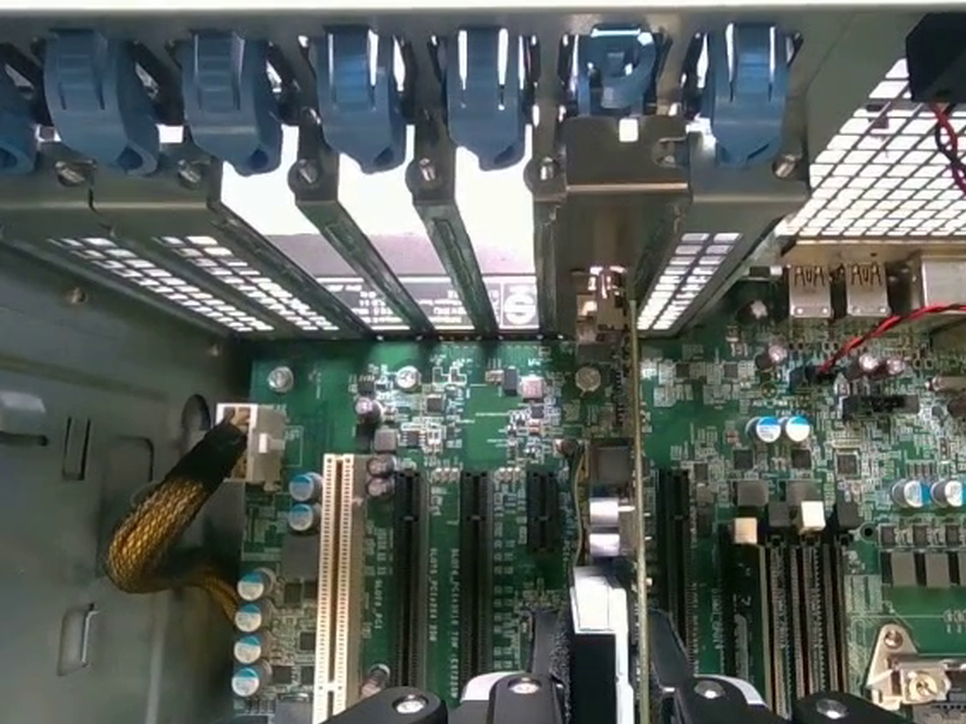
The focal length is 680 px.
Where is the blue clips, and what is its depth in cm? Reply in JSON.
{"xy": [345, 79], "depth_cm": 10.0}
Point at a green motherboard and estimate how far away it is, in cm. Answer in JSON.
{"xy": [448, 405], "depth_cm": 22.1}
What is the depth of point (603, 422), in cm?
22.0
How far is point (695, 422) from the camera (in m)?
0.220
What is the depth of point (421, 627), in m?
0.209
